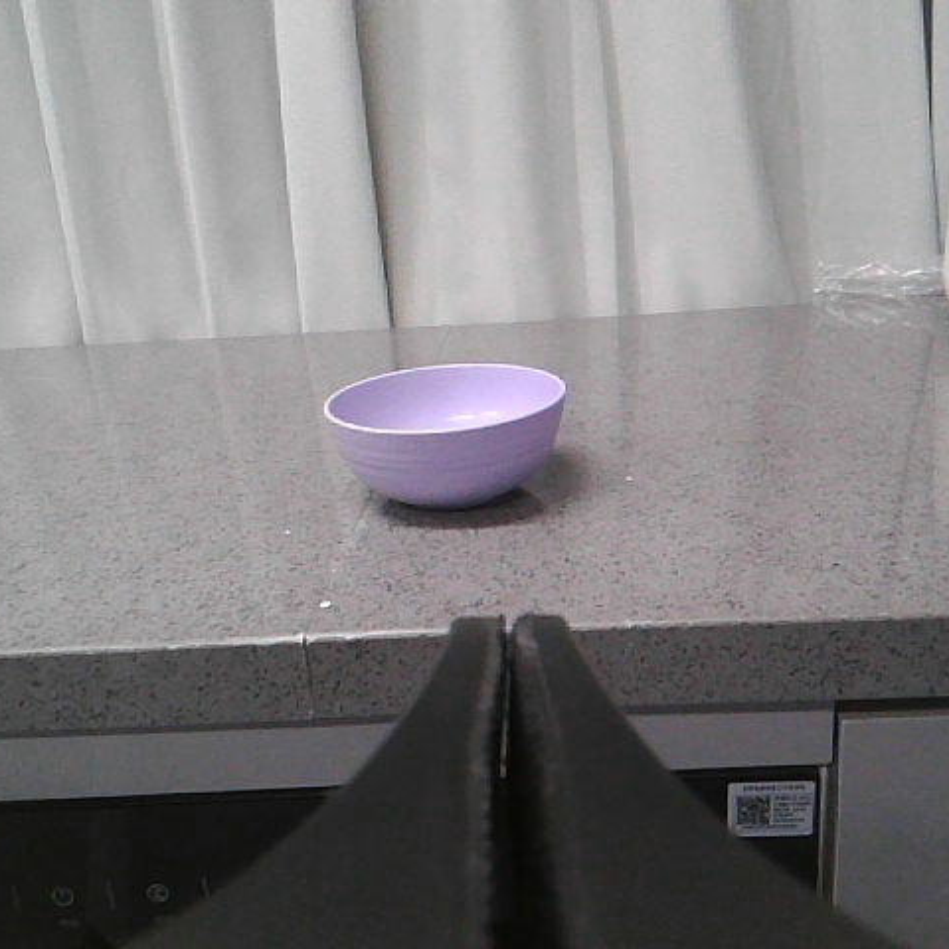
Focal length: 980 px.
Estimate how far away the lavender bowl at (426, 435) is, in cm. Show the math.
True size ≈ 11.3 cm
Endpoints: (335, 435), (554, 435)
Size in the image = 554 - 335 = 219 px
Distance = focal length · true size / size in the image = 980 · 11.3 / 219 = 50.6 cm
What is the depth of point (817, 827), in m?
0.455
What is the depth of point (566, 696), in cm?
9.5
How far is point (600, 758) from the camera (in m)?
0.084
